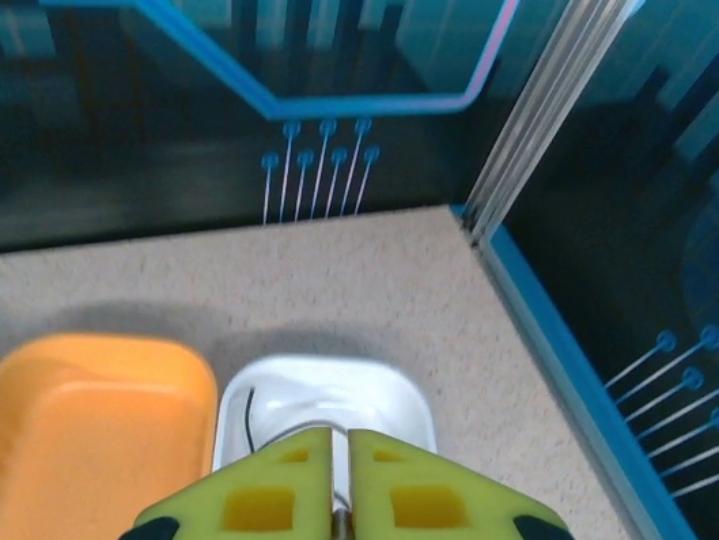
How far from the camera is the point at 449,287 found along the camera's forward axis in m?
0.59

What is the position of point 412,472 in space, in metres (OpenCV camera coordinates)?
(0.007, 0.028, 0.075)

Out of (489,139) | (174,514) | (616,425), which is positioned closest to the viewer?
(174,514)

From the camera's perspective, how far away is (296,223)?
23.63 inches

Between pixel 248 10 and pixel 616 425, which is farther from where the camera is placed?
pixel 616 425

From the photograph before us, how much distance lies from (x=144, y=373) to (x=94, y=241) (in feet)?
0.58

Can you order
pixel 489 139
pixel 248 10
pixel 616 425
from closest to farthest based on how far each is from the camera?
pixel 248 10 < pixel 616 425 < pixel 489 139

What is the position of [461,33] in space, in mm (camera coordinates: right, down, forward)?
(92, -213, 478)

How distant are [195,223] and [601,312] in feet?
1.42

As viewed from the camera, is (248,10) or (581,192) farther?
(581,192)

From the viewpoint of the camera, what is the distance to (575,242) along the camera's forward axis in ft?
1.88

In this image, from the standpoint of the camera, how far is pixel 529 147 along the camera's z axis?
0.59 metres

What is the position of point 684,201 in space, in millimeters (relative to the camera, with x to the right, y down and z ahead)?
(269, -57, 449)

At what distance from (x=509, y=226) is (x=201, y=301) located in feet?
1.26

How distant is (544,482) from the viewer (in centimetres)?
47.6

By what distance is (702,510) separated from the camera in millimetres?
475

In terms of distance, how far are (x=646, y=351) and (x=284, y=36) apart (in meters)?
0.43

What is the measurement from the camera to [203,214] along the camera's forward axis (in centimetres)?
55.5

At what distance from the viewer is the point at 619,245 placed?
51.8cm

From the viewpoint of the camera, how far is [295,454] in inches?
3.18

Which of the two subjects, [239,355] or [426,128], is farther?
[426,128]

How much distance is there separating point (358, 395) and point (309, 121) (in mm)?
257

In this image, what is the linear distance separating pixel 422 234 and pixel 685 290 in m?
0.27
